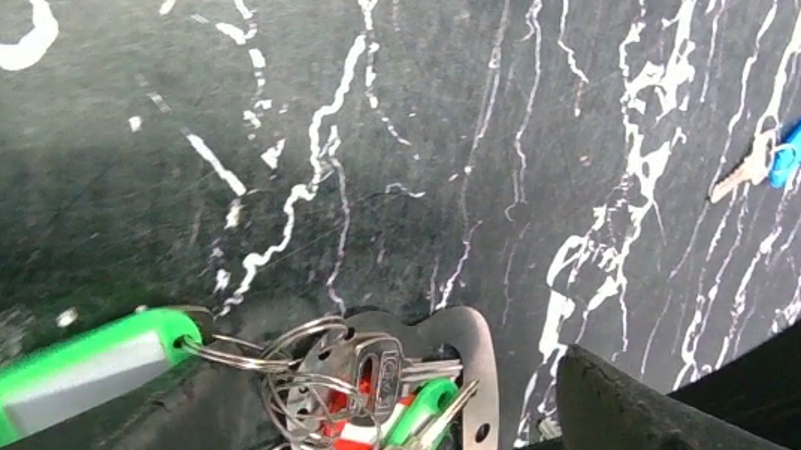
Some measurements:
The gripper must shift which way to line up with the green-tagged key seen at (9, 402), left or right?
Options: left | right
left
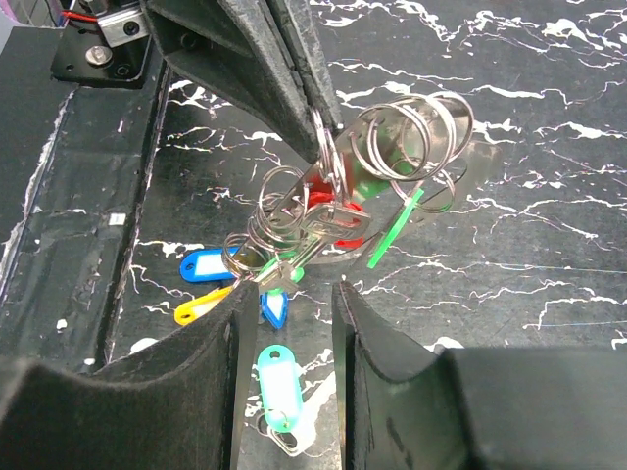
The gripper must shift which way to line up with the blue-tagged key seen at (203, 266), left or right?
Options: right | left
left
